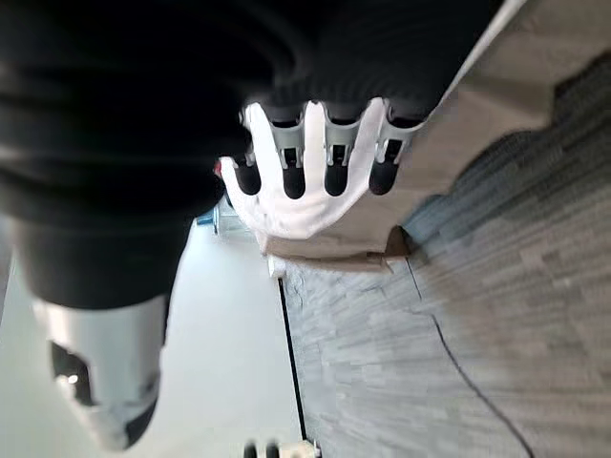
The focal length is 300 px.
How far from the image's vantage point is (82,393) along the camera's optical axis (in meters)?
0.077

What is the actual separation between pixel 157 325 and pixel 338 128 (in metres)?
0.109

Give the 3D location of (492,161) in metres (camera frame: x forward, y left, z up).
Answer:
(0.761, -0.508, 0.213)

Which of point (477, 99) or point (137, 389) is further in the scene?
point (477, 99)

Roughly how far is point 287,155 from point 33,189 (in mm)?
122

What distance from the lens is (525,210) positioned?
2.259ft

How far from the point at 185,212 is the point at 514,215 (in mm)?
858

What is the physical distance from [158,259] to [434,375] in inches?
47.56

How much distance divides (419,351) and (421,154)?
875 millimetres

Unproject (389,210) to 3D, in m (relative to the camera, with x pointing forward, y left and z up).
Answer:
(0.703, -0.232, 0.083)

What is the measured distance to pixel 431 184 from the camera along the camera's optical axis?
602 millimetres

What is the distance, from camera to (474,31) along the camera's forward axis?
0.216 ft

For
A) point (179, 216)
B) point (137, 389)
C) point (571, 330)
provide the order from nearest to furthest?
1. point (179, 216)
2. point (137, 389)
3. point (571, 330)

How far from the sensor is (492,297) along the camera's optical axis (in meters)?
0.802

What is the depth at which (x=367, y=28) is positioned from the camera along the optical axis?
0.202 ft

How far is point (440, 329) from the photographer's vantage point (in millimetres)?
1005

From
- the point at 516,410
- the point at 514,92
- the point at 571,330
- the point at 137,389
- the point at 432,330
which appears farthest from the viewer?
the point at 432,330

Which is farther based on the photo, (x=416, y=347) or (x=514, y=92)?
(x=416, y=347)

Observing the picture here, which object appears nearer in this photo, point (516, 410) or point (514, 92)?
point (514, 92)

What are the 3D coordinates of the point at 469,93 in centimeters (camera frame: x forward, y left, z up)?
(37.0, -22.0, 18.9)

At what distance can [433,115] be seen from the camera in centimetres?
40.4

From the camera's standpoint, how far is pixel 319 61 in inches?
2.69

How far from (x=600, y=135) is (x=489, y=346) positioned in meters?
0.564
